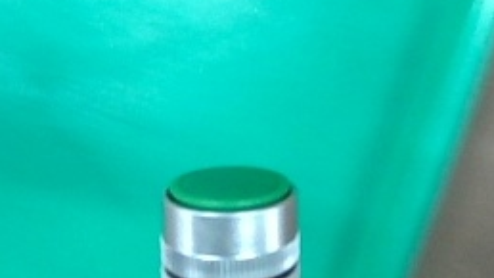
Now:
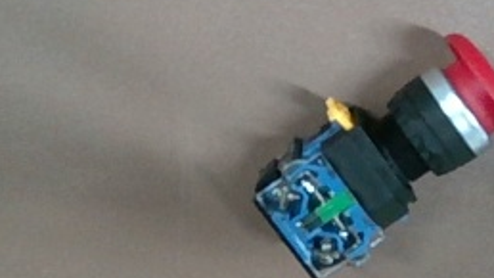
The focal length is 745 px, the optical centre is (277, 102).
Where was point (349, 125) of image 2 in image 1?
out of view
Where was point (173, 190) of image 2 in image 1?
out of view
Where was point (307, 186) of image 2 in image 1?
out of view
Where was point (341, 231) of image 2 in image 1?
out of view
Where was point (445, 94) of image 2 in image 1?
out of view
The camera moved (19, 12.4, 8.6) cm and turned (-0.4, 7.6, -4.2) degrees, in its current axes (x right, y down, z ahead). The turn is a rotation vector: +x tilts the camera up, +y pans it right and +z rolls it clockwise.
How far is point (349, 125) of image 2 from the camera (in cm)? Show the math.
Same point in image 1: out of view, so can't triangulate
Estimated depth: about 20.9 cm
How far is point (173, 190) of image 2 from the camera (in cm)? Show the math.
Same point in image 1: out of view, so can't triangulate
Estimated depth: about 24.2 cm
